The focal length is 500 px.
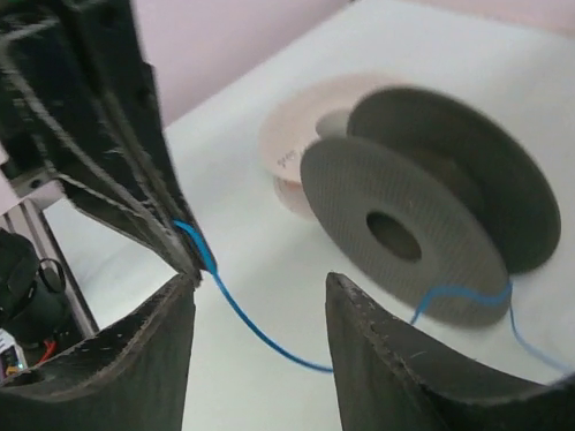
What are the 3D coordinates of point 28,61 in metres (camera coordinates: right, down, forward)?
(-0.085, -0.051, 0.159)

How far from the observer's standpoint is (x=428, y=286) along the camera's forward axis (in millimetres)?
410

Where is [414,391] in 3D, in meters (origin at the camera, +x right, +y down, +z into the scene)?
(0.017, 0.023, 0.066)

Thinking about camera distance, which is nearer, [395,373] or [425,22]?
[395,373]

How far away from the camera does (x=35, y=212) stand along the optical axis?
30.34 inches

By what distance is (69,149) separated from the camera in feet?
0.660

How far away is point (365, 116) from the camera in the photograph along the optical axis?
423mm

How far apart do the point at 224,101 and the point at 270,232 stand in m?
0.325

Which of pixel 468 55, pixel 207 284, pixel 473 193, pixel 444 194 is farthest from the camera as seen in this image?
pixel 468 55

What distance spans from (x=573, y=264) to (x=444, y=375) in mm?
442

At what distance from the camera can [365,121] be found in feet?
1.405

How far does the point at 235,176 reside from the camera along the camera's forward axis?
0.680 meters

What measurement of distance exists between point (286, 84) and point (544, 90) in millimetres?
369

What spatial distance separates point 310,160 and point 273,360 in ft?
0.645

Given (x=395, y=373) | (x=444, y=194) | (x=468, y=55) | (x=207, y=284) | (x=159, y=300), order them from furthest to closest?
1. (x=468, y=55)
2. (x=207, y=284)
3. (x=444, y=194)
4. (x=159, y=300)
5. (x=395, y=373)

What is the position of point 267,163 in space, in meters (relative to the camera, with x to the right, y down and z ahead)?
(-0.023, -0.060, 0.571)

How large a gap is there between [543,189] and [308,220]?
0.287m

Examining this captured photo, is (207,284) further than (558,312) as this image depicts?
Yes

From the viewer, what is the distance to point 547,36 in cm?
68.7

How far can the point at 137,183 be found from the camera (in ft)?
0.638

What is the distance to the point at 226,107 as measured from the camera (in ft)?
2.660

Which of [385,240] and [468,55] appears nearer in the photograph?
[385,240]

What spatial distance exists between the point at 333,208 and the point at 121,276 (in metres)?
0.315
